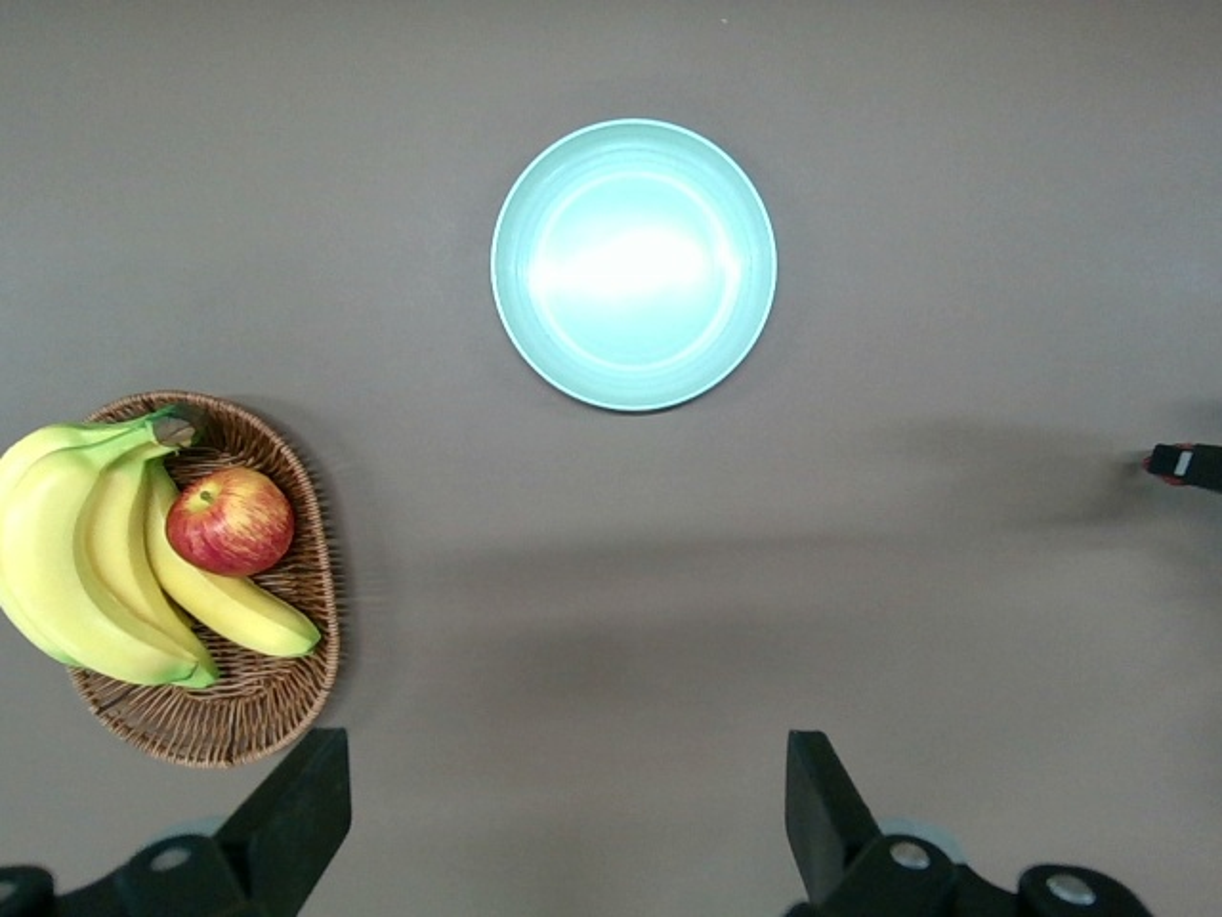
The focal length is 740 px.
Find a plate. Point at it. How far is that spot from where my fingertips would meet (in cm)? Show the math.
Where the fingertips would meet: at (570, 746), depth ≈ 16.4 cm
Plate: at (634, 247), depth ≈ 52.4 cm
Ahead = object depth − fingertip depth = 52.4 − 16.4 = 36.0 cm
Right of the fingertips ≈ 2.3 cm
Down from the fingertips ≈ -21.8 cm
Straight-line distance = √(ahead² + right² + down²) = √(36.0² + 2.3² + (-21.8)²) = 42.1 cm
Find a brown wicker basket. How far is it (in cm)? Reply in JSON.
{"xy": [264, 702], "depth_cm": 55.1}
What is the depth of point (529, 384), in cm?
54.1
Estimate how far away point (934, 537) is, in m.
0.55
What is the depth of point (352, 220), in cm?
52.6
